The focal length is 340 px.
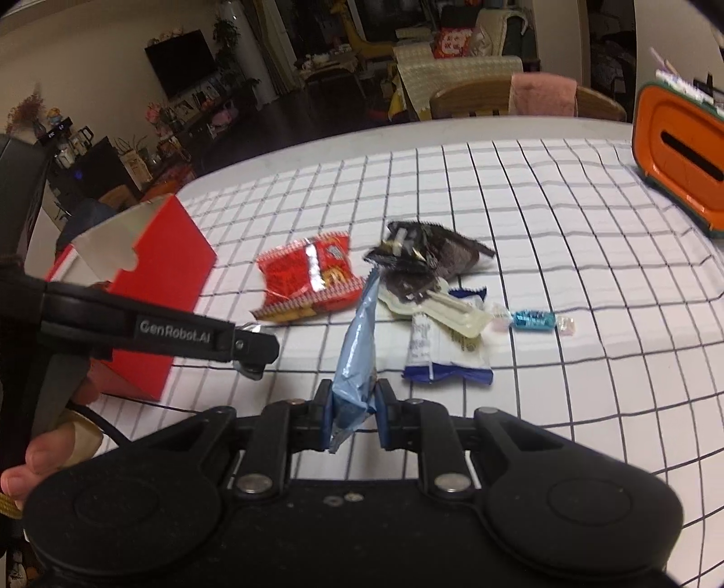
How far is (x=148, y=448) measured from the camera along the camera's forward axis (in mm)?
61

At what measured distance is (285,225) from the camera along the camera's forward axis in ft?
1.35

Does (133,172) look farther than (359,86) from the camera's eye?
No

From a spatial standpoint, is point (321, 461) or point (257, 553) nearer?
point (257, 553)

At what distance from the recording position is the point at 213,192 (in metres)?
0.55

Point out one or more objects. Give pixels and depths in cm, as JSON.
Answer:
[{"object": "blue candy", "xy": [534, 319], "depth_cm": 22.7}, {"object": "light blue sachet", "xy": [358, 344], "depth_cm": 14.0}, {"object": "white-blue packet", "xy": [446, 353], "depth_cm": 22.7}]

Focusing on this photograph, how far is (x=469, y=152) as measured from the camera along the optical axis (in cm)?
41.4

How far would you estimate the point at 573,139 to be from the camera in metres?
0.39

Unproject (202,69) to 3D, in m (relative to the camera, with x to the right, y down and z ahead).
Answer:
(-1.800, -2.808, 2.930)

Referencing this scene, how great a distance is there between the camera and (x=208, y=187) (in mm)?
581

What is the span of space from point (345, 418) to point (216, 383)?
0.644ft

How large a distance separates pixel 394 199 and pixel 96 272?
49.5cm

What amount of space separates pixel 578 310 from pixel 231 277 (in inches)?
14.05

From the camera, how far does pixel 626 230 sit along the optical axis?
0.26 metres

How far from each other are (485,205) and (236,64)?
4.64 metres

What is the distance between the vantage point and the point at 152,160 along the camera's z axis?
2.29 metres

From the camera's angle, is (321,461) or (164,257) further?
(164,257)

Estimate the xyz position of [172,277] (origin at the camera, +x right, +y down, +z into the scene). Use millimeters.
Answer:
(-197, -33, 324)
